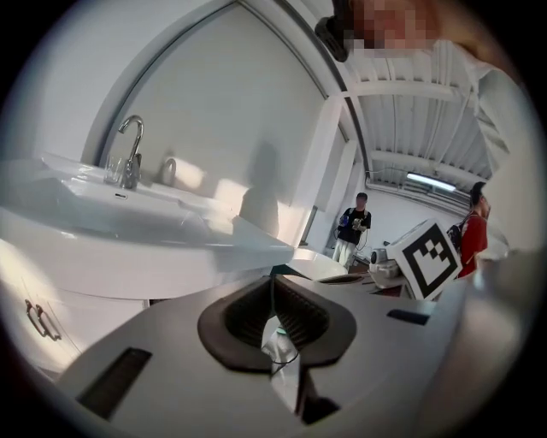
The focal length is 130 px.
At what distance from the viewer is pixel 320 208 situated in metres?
1.827

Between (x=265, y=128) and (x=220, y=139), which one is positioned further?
(x=265, y=128)

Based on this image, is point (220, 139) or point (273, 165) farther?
point (273, 165)

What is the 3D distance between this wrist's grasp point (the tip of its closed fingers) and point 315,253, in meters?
1.477

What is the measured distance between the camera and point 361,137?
183.8cm

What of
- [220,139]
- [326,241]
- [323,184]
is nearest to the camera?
[220,139]

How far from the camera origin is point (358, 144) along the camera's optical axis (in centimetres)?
190.8

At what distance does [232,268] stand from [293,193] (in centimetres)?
116.6

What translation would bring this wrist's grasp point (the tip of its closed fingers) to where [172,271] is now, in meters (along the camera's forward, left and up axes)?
(0.045, 0.153, -0.028)

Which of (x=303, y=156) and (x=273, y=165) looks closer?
(x=273, y=165)

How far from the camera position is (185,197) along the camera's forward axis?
0.518 m

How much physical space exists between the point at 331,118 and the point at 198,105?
138.5 centimetres

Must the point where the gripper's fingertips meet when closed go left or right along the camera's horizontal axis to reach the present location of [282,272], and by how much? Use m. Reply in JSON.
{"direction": "right", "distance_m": 0.038}

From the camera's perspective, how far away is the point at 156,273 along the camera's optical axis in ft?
0.545

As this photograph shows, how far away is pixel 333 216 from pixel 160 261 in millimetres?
2092

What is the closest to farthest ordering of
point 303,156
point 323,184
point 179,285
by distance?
point 179,285, point 303,156, point 323,184

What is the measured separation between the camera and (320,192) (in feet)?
5.612

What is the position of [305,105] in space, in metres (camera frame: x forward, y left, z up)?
(1.065, -0.353, 1.136)

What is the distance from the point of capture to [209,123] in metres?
0.603

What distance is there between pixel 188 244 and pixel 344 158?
94.46 inches

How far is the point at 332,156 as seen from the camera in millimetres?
1683

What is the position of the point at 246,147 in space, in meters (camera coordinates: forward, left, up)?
(0.814, 0.167, 0.469)

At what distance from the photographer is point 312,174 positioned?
1256 mm

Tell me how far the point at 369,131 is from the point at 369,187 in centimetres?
183.7

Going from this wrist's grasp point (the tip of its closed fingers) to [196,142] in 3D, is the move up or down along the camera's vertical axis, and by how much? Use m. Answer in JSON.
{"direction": "up", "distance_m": 0.457}

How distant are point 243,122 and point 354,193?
2.498 m

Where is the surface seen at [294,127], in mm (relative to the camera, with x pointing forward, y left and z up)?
(1061, -218, 826)
